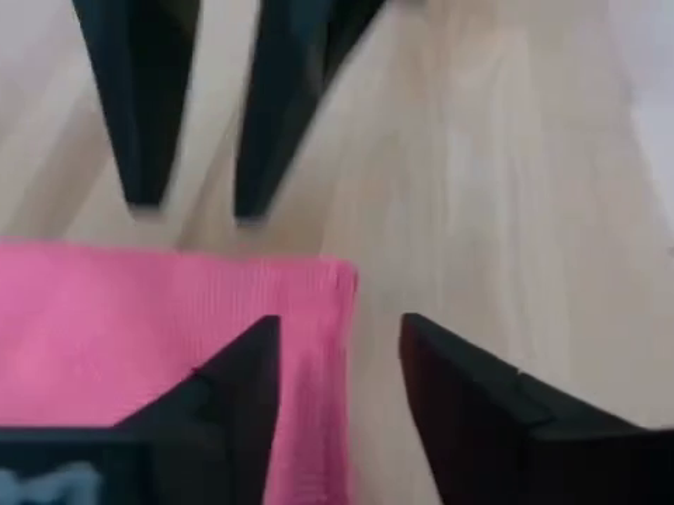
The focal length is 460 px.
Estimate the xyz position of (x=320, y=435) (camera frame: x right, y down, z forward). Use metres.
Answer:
(-0.005, 0.053, 0.132)

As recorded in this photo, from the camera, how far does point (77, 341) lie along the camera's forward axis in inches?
5.33

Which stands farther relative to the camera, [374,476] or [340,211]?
[340,211]

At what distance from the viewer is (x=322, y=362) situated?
0.143 meters

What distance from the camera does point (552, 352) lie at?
0.534 feet

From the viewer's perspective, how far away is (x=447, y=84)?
0.774 ft

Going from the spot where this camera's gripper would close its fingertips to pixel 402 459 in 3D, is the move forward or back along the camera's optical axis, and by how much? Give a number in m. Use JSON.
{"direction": "forward", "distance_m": 0.027}

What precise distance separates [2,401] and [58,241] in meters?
0.058

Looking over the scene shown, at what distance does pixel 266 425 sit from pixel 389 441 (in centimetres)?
6.9

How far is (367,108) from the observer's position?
218 millimetres

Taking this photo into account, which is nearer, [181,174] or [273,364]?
[273,364]

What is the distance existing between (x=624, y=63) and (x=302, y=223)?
21.6 centimetres

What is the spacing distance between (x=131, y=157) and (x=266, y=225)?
78 mm

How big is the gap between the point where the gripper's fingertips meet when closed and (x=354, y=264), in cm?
6.3

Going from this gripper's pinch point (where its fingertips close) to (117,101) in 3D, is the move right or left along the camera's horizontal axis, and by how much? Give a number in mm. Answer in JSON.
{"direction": "left", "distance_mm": 49}

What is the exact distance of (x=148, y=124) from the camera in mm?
101

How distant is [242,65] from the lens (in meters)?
0.223

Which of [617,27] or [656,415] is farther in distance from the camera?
[617,27]

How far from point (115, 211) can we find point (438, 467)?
14.3cm

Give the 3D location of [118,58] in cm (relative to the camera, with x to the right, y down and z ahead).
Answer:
(-4.7, -4.2, 9.4)

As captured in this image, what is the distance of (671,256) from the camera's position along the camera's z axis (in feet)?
0.637

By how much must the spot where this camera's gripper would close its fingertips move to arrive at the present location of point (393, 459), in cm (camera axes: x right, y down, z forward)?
(1.6, 4.2, 2.6)

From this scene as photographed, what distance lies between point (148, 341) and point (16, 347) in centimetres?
4.0

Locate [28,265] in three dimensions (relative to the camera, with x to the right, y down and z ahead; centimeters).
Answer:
(-10.7, 0.5, 14.7)

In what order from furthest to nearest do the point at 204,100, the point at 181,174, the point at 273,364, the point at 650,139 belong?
the point at 650,139 > the point at 204,100 > the point at 181,174 > the point at 273,364

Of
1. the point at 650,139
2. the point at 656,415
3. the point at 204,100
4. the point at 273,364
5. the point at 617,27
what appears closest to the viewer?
the point at 273,364

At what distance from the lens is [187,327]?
5.61 inches
